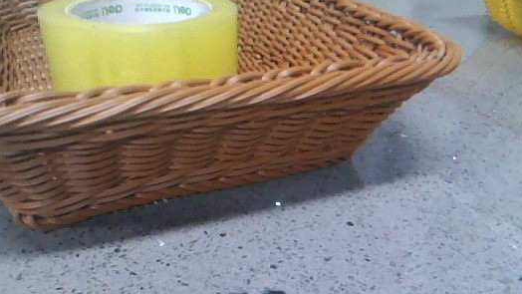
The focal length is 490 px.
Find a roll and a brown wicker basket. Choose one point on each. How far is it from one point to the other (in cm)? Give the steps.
Roll: at (122, 37), depth ≈ 23.4 cm
Brown wicker basket: at (82, 163), depth ≈ 18.6 cm
Difference in the image plane ≈ 6.4 cm
Depth difference = 23.4 - 18.6 = 4.8 cm
Straight-line distance = √(difference in the image plane² + depth difference²) = √(6.4² + 4.8²) = 8.0 cm
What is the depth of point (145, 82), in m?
0.246
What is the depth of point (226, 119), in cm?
19.4
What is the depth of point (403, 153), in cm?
28.2
